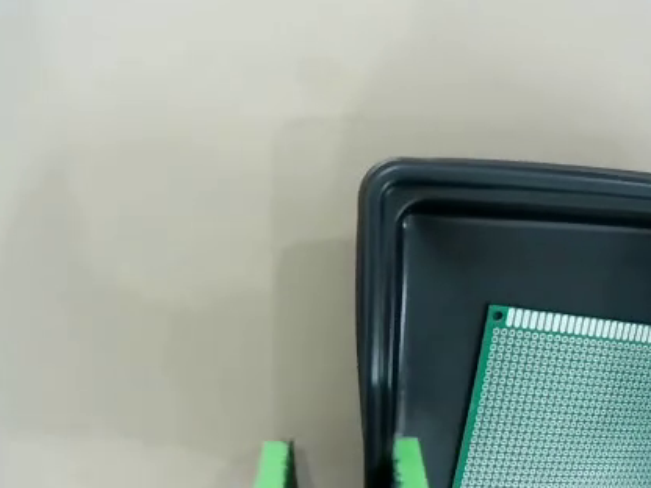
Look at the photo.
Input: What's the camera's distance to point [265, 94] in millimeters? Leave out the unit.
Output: 159
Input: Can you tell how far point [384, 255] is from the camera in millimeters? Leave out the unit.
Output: 129
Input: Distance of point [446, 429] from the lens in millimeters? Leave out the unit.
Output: 166
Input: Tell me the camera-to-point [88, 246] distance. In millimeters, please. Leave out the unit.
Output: 162
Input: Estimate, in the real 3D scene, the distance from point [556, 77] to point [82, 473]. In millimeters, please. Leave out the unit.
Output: 200
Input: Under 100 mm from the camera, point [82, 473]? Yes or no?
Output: no
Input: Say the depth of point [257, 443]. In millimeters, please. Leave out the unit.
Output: 168
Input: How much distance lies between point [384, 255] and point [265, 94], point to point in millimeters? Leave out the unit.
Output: 63
